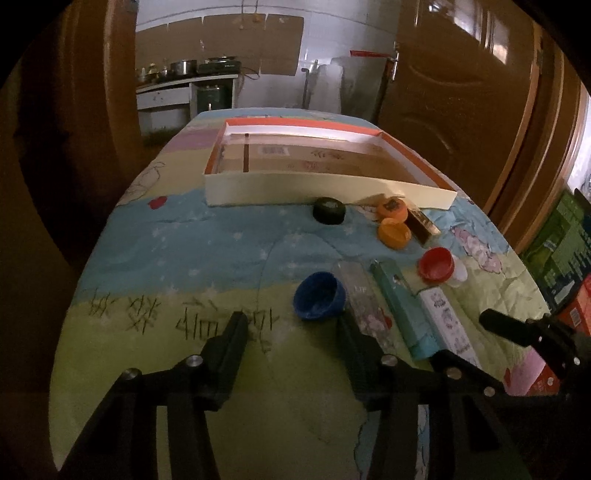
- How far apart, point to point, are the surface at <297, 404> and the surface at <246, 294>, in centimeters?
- 7.3 centimeters
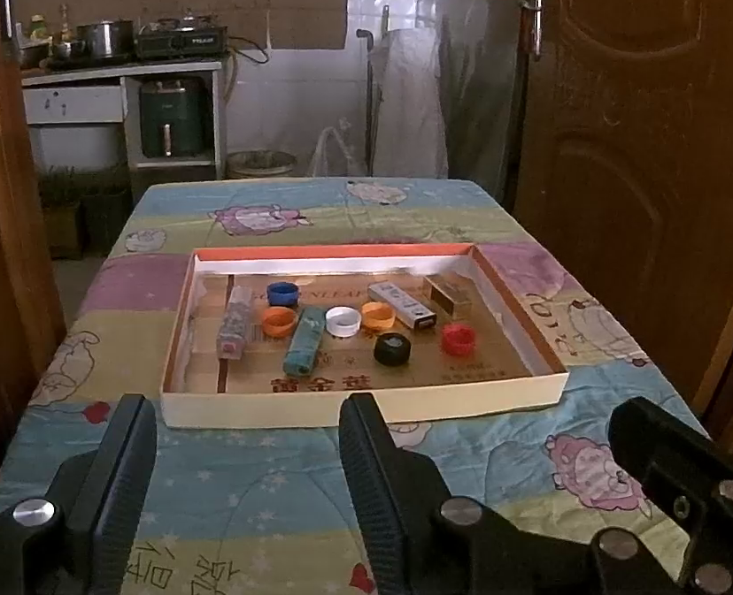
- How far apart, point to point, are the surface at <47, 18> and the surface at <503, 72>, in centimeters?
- 186.5 centimeters
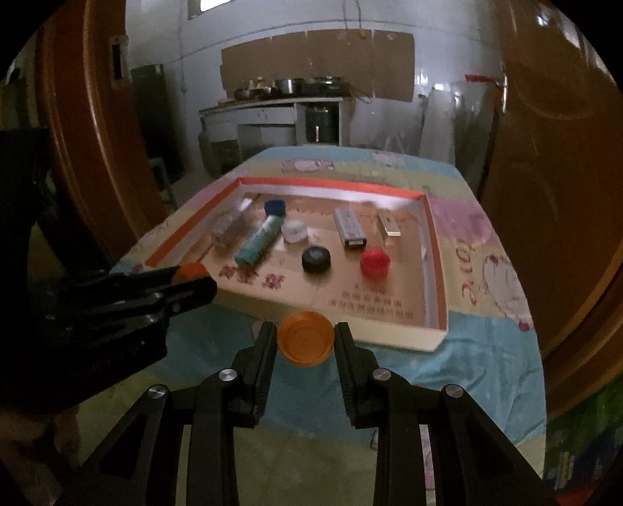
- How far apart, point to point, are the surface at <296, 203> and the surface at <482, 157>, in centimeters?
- 120.6 centimeters
